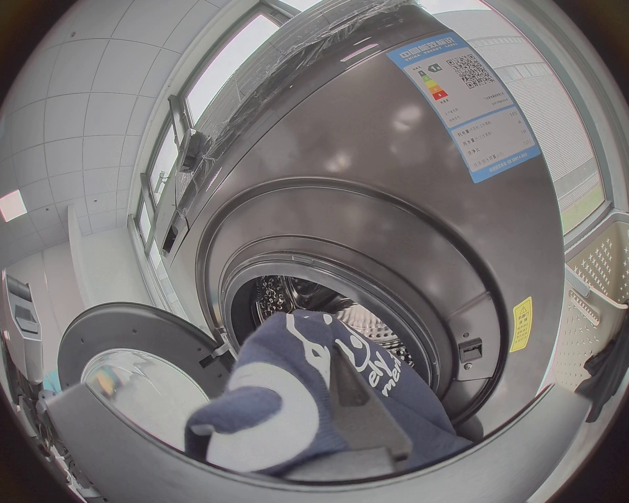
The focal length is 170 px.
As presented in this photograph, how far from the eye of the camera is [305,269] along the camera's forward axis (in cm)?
15.1

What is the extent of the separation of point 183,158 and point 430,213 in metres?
0.271

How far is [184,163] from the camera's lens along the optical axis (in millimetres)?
166

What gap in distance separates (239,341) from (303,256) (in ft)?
0.771

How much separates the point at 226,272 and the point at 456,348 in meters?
0.276

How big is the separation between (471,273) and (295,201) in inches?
5.73

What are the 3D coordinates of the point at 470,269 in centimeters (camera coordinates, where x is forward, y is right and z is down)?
(9.1, 10.6, 1.3)

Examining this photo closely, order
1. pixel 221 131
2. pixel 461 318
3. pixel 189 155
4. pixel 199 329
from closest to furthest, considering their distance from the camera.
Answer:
pixel 461 318 → pixel 221 131 → pixel 189 155 → pixel 199 329

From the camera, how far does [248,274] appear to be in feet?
0.627

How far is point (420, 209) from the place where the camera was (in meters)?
0.097

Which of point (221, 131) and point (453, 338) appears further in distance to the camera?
point (221, 131)

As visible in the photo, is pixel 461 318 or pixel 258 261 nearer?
pixel 461 318

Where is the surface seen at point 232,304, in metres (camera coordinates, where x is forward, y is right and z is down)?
(0.233, -0.124, 0.080)

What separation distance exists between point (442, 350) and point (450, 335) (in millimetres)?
17

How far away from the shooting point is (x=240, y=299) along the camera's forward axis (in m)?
0.248

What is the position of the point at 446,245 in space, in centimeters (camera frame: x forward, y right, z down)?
(9.6, 8.7, -0.4)

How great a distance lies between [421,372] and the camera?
5.00 inches

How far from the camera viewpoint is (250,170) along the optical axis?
144 mm

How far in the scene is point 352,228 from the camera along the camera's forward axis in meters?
0.126

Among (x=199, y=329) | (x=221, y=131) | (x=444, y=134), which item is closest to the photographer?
(x=444, y=134)

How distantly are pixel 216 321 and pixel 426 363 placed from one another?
34.5 centimetres

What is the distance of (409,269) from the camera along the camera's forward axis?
116mm

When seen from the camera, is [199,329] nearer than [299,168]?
No
